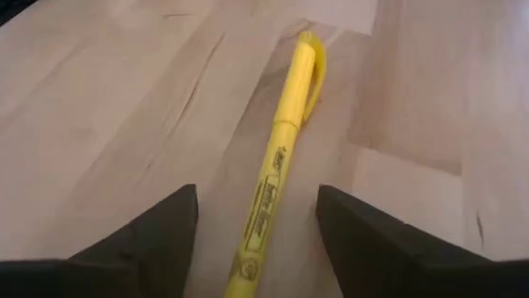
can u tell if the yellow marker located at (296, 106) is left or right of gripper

Confirmed: right.

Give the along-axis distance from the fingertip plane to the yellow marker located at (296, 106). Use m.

It's 0.029 m.

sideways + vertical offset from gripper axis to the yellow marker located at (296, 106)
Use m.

It's 0.017 m right and 0.027 m up in the gripper's frame.

